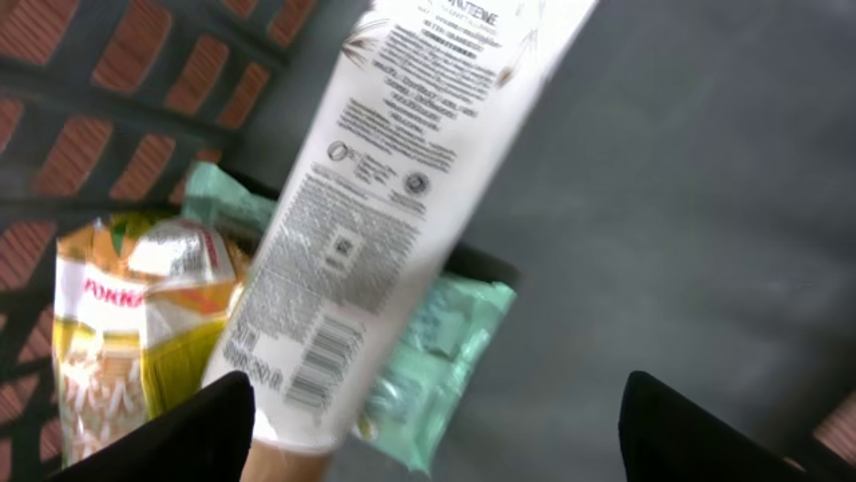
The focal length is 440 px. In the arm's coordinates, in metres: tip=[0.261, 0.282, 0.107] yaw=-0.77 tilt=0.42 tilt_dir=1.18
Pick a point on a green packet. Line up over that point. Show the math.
Green packet: pixel (420, 383)
Where the gripper would land: (457, 319)
Gap right in the image ≈ -0.014 m
Gap up in the image ≈ -0.025 m
Image right, in the arm's axes = (cos(yaw), sin(yaw)) = (cos(-0.77), sin(-0.77)) = (0.718, -0.696)
Image up, in the arm's axes = (-sin(yaw), cos(yaw)) = (0.696, 0.718)
Move = gap right × image right + gap up × image up = -0.014 × (0.718, -0.696) + (-0.025) × (0.696, 0.718) = (-0.027, -0.008) m
Goal = tip + move = (0.261, 0.282) + (-0.027, -0.008) = (0.234, 0.274) m
Length of the move = √((-0.027)² + (-0.008)²) = 0.028 m
Already lined up (within 0.02 m)? 0.028 ≥ 0.02, so no
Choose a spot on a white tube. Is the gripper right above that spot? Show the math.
White tube: pixel (447, 64)
Where the gripper would land: (457, 319)
Gap right in the image ≈ -0.002 m
Gap up in the image ≈ 0.087 m
Image right, in the arm's axes = (cos(yaw), sin(yaw)) = (cos(-0.77), sin(-0.77)) = (0.718, -0.696)
Image up, in the arm's axes = (-sin(yaw), cos(yaw)) = (0.696, 0.718)
Move = gap right × image right + gap up × image up = -0.002 × (0.718, -0.696) + 0.087 × (0.696, 0.718) = (0.059, 0.064) m
Goal = tip + move = (0.261, 0.282) + (0.059, 0.064) = (0.320, 0.346) m
Length of the move = √(0.059² + 0.064²) = 0.087 m
Lined up (within 0.02 m)? 0.087 ≥ 0.02, so no
